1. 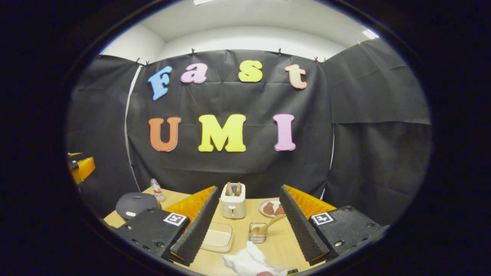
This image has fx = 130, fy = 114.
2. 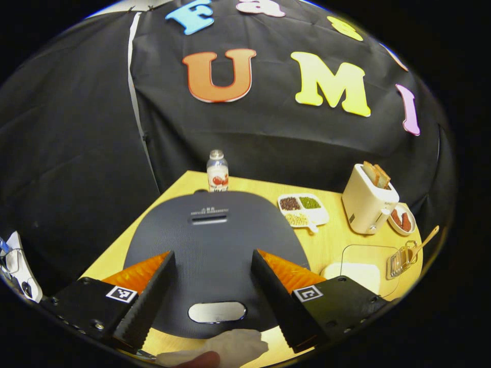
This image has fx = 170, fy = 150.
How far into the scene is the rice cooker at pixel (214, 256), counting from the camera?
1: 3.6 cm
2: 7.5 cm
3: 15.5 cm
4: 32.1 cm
3
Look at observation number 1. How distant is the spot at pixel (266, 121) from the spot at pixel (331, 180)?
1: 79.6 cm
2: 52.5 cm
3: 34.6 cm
1
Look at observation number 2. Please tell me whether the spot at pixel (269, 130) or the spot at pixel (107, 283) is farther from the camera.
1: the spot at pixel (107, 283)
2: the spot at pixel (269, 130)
2
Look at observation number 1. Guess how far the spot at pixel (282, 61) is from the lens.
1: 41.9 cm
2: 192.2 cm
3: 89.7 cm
3
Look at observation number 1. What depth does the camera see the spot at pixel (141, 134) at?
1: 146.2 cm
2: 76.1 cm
2
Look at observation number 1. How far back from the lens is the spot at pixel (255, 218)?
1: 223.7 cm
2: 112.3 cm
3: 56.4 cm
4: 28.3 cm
3
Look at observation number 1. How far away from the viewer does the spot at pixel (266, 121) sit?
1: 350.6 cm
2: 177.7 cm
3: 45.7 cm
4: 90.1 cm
4
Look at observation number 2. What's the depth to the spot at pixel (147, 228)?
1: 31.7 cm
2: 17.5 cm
2
